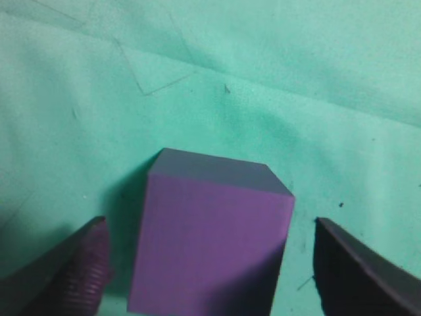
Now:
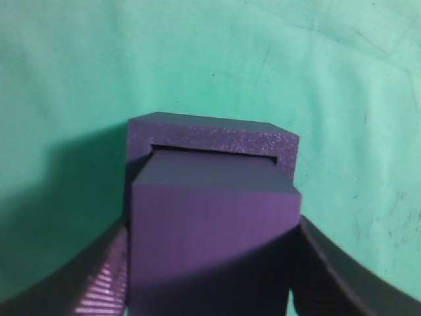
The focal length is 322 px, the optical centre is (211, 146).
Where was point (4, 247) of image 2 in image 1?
out of view
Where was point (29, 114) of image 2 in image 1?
out of view
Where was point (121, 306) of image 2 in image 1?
on the gripper
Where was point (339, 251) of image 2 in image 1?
on the gripper
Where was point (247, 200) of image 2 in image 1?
moved
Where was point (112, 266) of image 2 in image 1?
on the gripper
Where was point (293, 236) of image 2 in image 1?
on the gripper
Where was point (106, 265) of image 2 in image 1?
on the gripper
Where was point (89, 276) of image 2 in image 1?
on the gripper
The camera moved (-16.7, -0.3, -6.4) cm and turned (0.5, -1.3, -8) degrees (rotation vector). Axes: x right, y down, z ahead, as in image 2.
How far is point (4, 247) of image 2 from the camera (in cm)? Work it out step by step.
Match in image 1: out of view, so can't triangulate
Depth by eye ~ 24.1 cm
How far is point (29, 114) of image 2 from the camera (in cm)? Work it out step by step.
Match in image 1: out of view, so can't triangulate
Depth by eye ~ 22.6 cm
